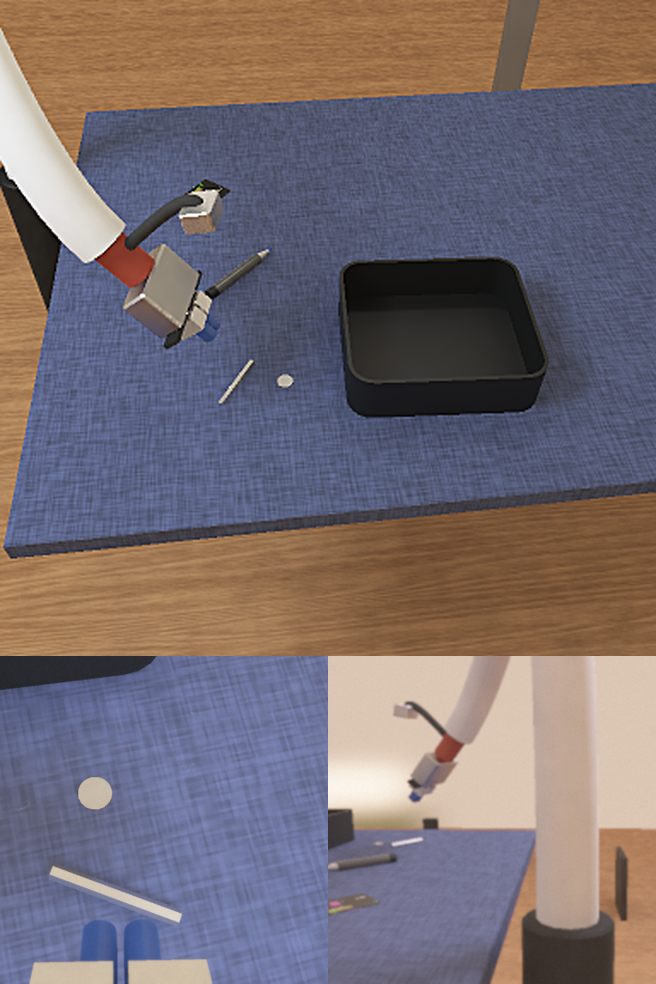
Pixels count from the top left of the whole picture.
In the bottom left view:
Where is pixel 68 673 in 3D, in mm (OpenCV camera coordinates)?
(-57, -88, 260)

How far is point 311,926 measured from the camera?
255 mm

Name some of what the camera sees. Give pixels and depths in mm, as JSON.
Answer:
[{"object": "coin", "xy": [95, 792], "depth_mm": 253}]

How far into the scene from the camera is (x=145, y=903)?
0.24 metres

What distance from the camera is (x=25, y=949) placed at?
0.758ft

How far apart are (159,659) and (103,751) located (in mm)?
72

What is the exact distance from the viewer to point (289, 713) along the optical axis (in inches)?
11.15

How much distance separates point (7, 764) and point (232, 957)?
0.17m

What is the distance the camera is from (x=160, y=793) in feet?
0.85

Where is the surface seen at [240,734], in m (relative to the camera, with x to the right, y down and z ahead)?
(0.047, -0.053, 0.276)

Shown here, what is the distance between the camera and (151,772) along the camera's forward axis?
0.26 metres

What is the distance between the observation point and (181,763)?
10.49 inches

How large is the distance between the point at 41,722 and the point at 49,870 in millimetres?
90

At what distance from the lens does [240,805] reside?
265 mm
